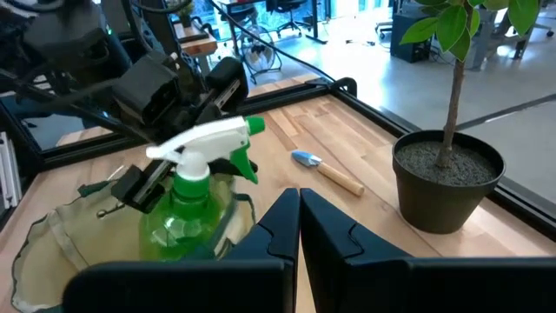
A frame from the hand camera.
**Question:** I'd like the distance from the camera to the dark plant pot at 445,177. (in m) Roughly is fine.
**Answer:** That's 0.3 m.

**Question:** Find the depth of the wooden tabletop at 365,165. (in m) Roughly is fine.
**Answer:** The depth is 0.5 m.

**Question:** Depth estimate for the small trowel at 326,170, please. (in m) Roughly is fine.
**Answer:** 0.5 m.

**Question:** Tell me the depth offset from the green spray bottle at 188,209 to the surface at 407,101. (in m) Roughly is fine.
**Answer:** About 2.2 m further away.

